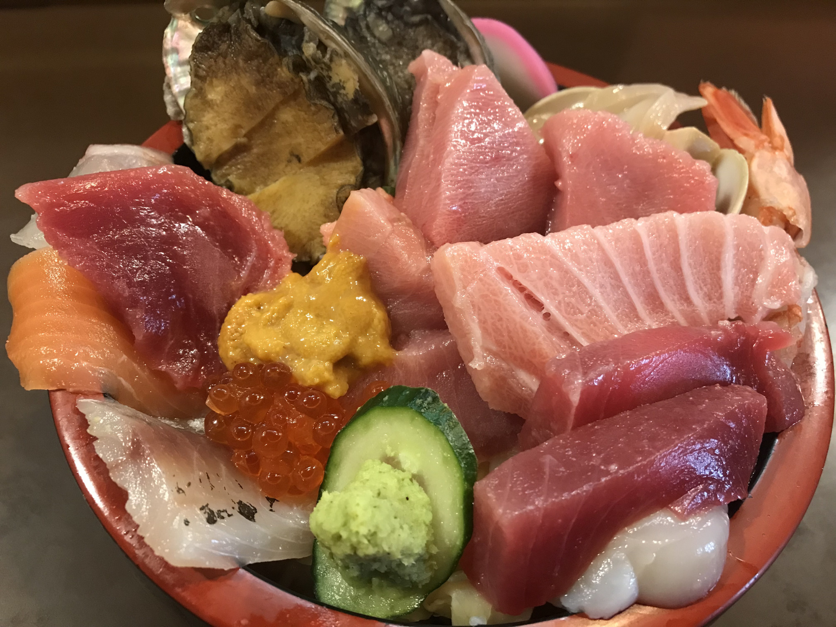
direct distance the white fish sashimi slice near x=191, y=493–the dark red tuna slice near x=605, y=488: 8 cm
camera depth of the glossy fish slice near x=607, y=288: 16 cm
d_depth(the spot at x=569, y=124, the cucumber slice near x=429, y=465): 6 cm
